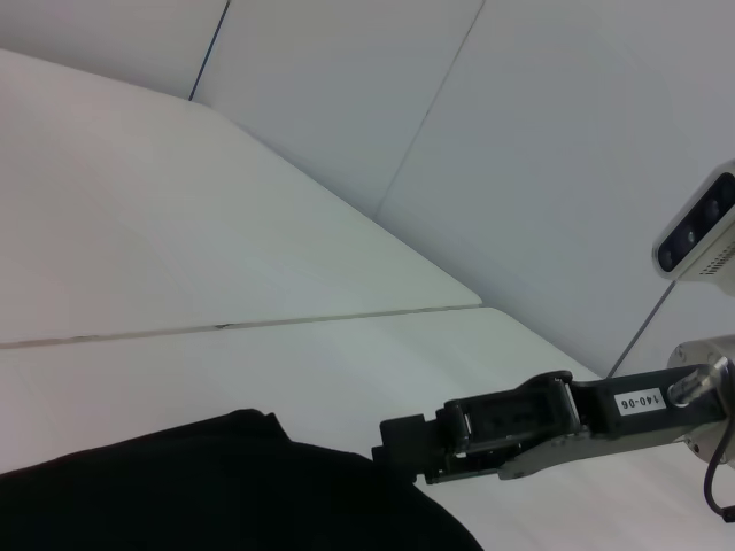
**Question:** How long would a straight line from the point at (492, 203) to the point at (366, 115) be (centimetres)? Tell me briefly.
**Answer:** approx 23.0cm

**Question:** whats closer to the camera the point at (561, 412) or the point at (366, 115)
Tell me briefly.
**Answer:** That's the point at (561, 412).

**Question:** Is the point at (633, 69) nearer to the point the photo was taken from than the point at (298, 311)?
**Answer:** no

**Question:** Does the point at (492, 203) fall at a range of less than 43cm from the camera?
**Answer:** no

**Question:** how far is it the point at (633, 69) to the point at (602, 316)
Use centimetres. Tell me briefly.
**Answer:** The distance is about 29.2cm.

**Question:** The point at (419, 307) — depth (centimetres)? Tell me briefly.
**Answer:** Maybe 74.4cm.

